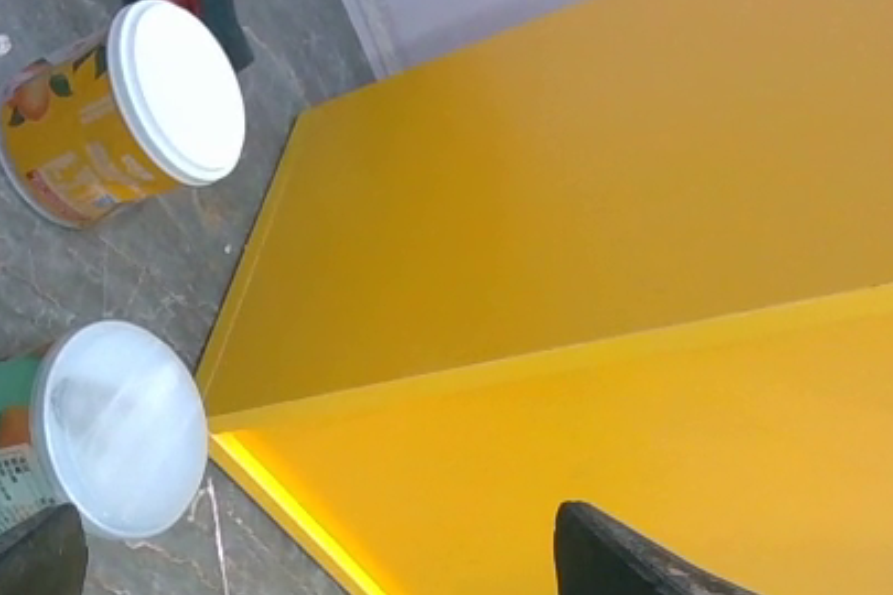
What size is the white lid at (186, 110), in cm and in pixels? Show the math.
True size: about 6.5 cm
Opposite edges: (134, 6), (220, 177)
Apparent size = sqrt((220 - 134)^2 + (177 - 6)^2) = 191 px
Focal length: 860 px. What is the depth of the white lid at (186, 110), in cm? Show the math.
Distance = focal length * true size / apparent size = 860 * 6.5 / 191 = 29.3 cm
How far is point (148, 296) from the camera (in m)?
0.39
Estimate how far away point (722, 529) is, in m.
0.37
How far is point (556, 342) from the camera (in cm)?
30.0
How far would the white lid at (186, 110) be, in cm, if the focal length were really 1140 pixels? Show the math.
Distance = focal length * true size / apparent size = 1140 * 6.5 / 191 = 38.8 cm
